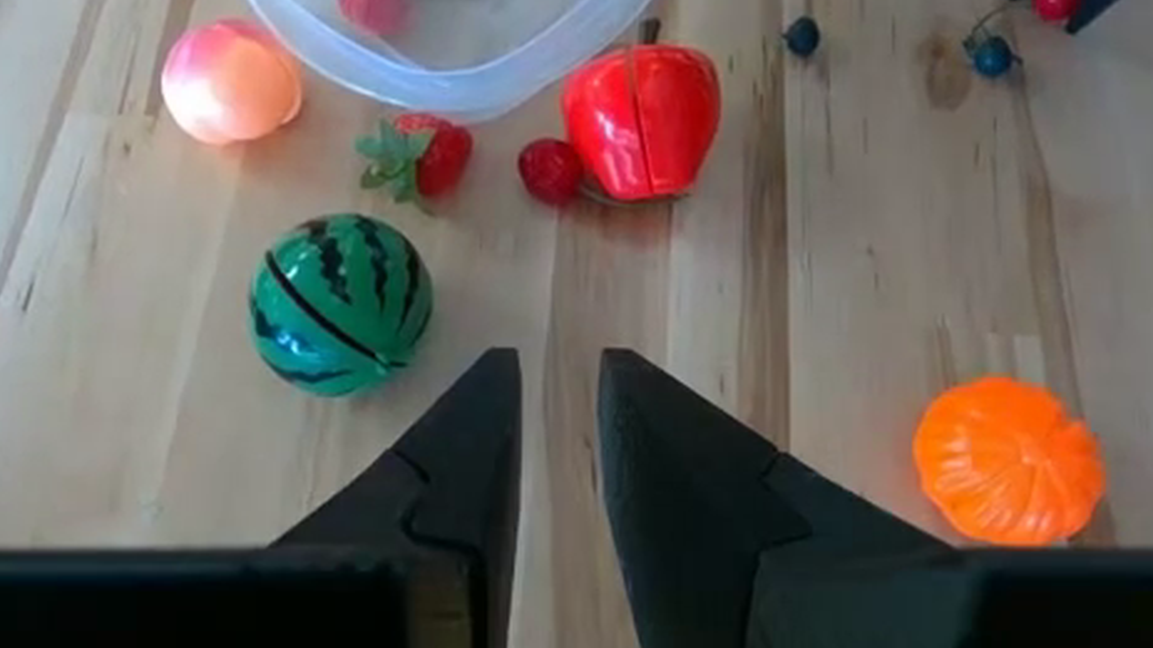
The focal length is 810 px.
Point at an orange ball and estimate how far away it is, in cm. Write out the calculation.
Location: (232, 73)
Endpoints: (162, 88), (300, 73)
Size in the image = sqrt((300 - 162)^2 + (88 - 73)^2) = 139 px
Real size: about 5.4 cm
Depth = focal length * real size / size in the image = 810 * 5.4 / 139 = 31.5 cm
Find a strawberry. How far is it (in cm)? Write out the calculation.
Location: (421, 152)
Endpoints: (371, 160), (468, 160)
Size in the image = 468 - 371 = 97 px
Real size: about 3.7 cm
Depth = focal length * real size / size in the image = 810 * 3.7 / 97 = 30.9 cm
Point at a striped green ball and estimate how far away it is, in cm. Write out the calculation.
Location: (341, 289)
Endpoints: (298, 386), (380, 222)
Size in the image = sqrt((380 - 298)^2 + (386 - 222)^2) = 183 px
Real size: about 6.0 cm
Depth = focal length * real size / size in the image = 810 * 6.0 / 183 = 26.6 cm
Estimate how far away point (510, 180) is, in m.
0.324
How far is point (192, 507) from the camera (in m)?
0.286
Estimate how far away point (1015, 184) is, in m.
0.306
